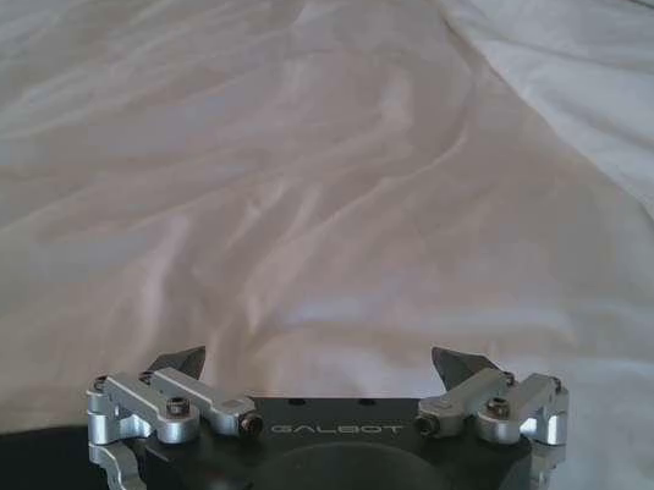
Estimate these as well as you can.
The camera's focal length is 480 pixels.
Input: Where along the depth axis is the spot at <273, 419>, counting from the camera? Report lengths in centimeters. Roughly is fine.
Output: 13 cm.
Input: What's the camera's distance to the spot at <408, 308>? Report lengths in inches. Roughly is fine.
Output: 11 in.
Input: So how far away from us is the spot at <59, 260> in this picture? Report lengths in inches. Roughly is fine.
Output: 12 in.
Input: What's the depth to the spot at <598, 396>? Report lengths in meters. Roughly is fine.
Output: 0.23 m.
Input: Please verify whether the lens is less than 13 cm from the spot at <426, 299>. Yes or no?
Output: No.
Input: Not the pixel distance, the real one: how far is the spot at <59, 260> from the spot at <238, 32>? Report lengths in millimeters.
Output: 506 mm.
